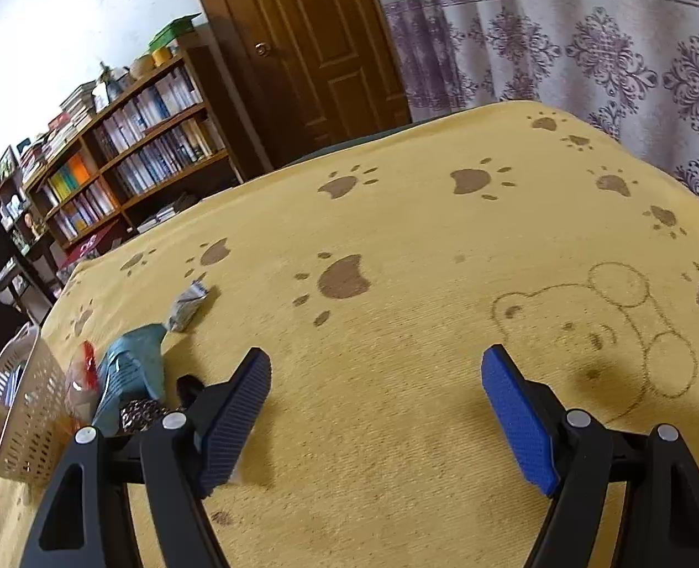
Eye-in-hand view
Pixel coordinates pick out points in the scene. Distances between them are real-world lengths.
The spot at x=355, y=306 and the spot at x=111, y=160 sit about 187.0 cm from each other.
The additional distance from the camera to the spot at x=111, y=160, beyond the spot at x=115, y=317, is 109.1 cm.
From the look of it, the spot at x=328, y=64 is 133.3 cm from the camera.
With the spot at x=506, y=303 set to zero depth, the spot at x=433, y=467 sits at -4.5 cm.
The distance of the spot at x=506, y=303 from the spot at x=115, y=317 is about 38.0 cm.
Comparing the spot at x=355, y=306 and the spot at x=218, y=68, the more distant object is the spot at x=218, y=68.
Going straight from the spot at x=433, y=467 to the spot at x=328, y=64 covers 162.7 cm.
